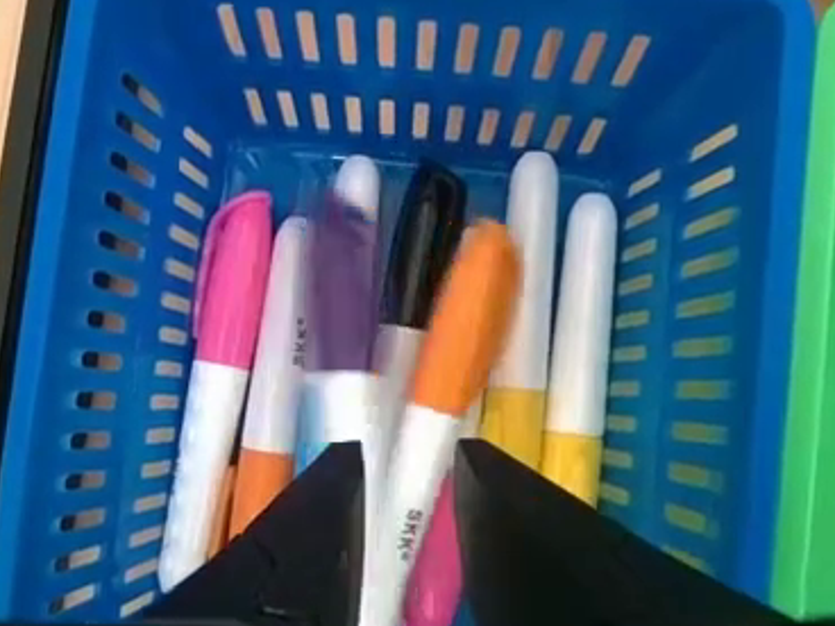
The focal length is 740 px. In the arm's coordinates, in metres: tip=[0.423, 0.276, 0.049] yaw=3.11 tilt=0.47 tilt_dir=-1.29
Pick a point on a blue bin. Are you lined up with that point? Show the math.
Blue bin: pixel (162, 71)
Spot straight below the gripper: (427, 465)
Offset right in the picture ≈ -0.046 m
Offset up in the picture ≈ 0.073 m
Picture right, in the arm's axes = (cos(yaw), sin(yaw)) = (cos(3.11), sin(3.11)) = (-1.000, 0.032)
Picture up, in the arm's axes = (-sin(yaw), cos(yaw)) = (-0.032, -1.000)
Move = offset right × picture right + offset up × picture up = -0.046 × (-1.000, 0.032) + 0.073 × (-0.032, -1.000) = (0.044, -0.074) m
Target = tip + move = (0.423, 0.276) + (0.044, -0.074) = (0.467, 0.202) m
Distance to move = √(0.044² + (-0.074)²) = 0.086 m
Lined up (within 0.02 m)? 0.086 ≥ 0.02, so no
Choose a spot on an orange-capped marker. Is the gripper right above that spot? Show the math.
Orange-capped marker: pixel (445, 377)
Spot straight below the gripper: (427, 465)
Offset right in the picture ≈ 0.003 m
Offset up in the picture ≈ 0.016 m
Picture right, in the arm's axes = (cos(yaw), sin(yaw)) = (cos(3.11), sin(3.11)) = (-1.000, 0.032)
Picture up, in the arm's axes = (-sin(yaw), cos(yaw)) = (-0.032, -1.000)
Move = offset right × picture right + offset up × picture up = 0.003 × (-1.000, 0.032) + 0.016 × (-0.032, -1.000) = (-0.004, -0.016) m
Target = tip + move = (0.423, 0.276) + (-0.004, -0.016) = (0.419, 0.260) m
Distance to move = √((-0.004)² + (-0.016)²) = 0.016 m
Lined up (within 0.02 m)? 0.016 < 0.02, so yes
